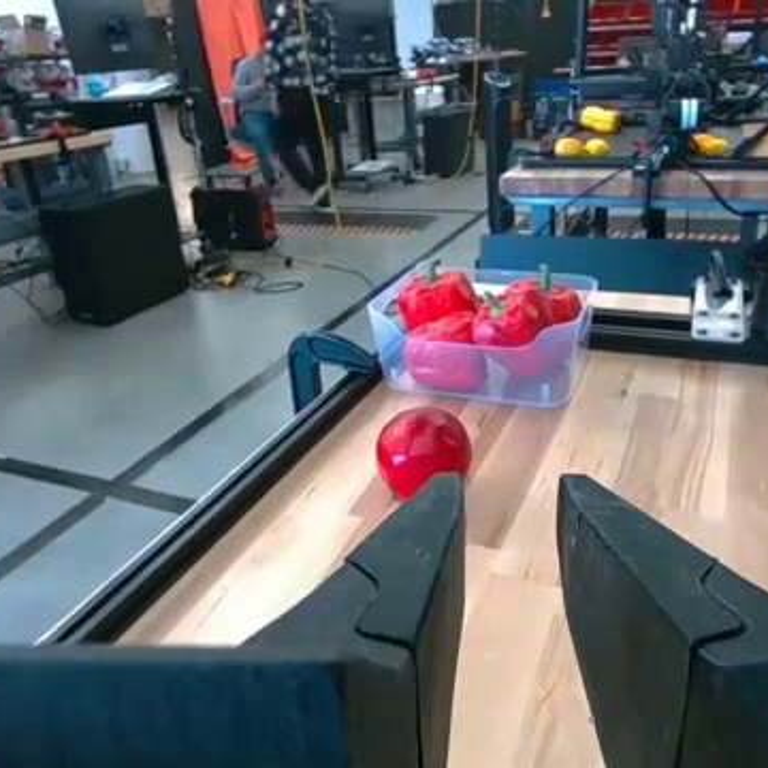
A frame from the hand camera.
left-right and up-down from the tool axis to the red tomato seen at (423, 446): 3 cm left and 14 cm down
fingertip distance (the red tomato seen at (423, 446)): 36 cm
